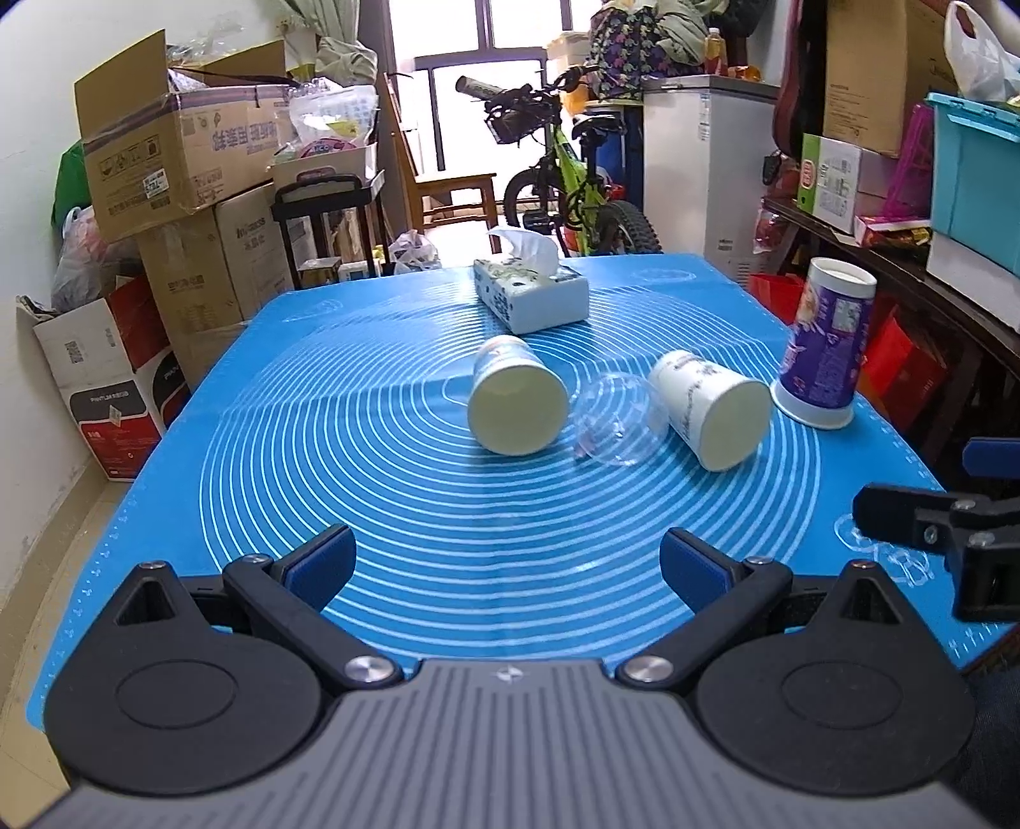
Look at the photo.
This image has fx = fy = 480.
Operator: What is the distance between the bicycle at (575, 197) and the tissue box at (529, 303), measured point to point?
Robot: roughly 31.8 inches
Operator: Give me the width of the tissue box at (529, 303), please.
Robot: roughly 2.5 inches
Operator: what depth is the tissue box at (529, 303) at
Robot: roughly 18.5 inches
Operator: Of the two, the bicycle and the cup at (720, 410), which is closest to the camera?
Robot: the cup
